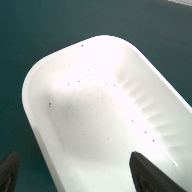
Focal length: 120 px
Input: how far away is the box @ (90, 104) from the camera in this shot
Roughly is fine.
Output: 19 centimeters
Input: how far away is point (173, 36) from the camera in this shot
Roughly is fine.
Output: 31 centimeters
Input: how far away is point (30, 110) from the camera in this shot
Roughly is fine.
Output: 11 centimeters
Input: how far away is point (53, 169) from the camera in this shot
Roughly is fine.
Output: 9 centimeters
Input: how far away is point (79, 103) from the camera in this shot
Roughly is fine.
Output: 19 centimeters
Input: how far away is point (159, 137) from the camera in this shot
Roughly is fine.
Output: 20 centimeters
